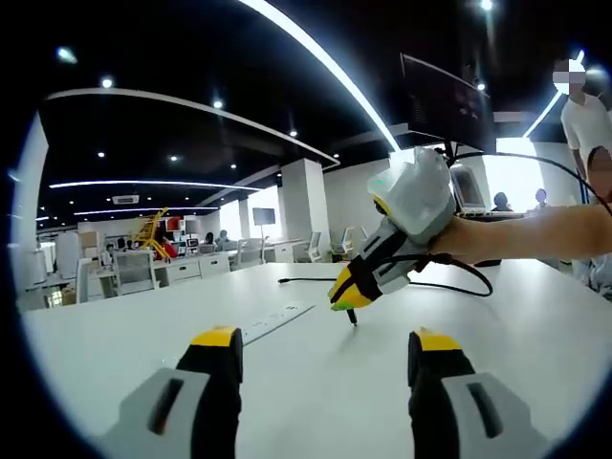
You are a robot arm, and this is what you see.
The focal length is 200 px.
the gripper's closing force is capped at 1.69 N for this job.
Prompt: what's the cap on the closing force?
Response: 1.69 N

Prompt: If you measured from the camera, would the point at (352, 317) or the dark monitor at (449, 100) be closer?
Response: the point at (352, 317)

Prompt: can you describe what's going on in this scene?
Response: a hand wearing a white and yellow device is reaching over a white table, with a black cable and a white strip lying on it. two gripper fingers poke in from the bottom edge. behind is a big office with desks, chairs, a few people and a black ceiling with bright line lights.

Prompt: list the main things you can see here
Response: white table, gripper fingers, gloved or device-covered hand, black cable, white strip, chairs, desks, monitors, ceiling lights, people

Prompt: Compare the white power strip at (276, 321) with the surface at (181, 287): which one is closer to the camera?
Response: the white power strip at (276, 321)

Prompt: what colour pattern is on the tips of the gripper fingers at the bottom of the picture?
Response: yellow on top, black below

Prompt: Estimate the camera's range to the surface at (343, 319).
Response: 31cm

